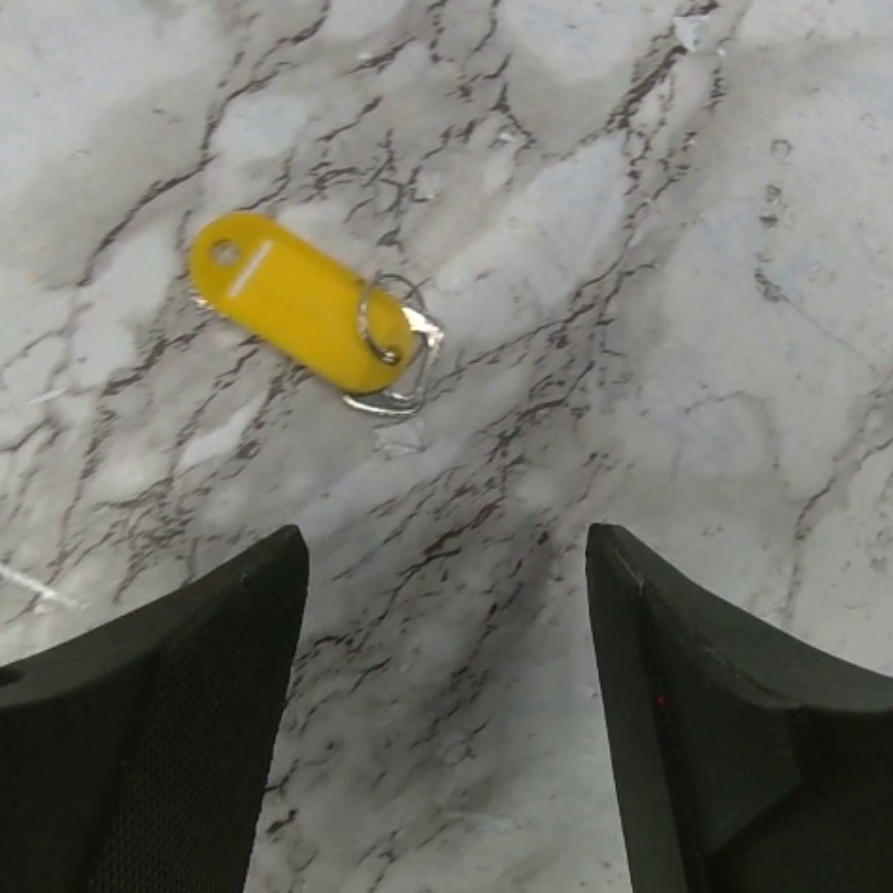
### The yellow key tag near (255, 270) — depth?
14.8 cm.

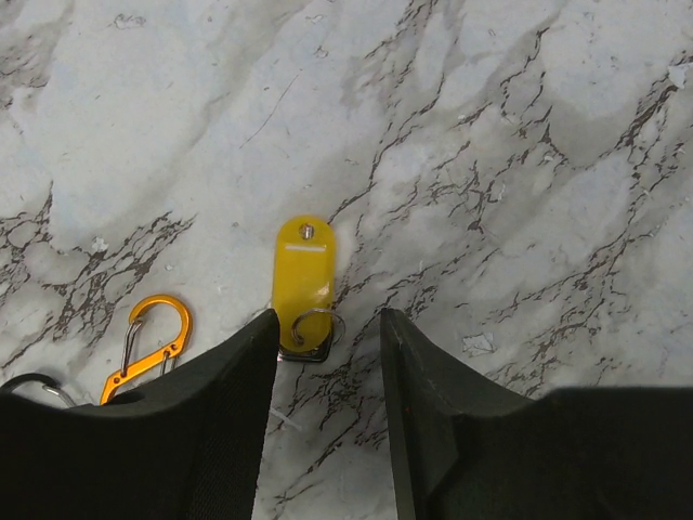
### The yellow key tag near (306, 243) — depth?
15.4 cm.

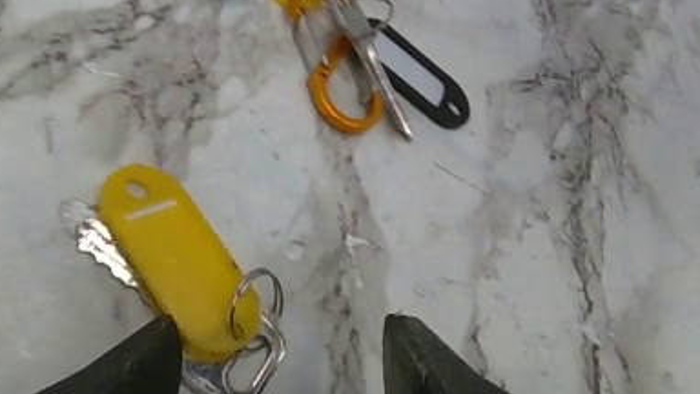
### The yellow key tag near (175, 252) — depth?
15.7 cm.

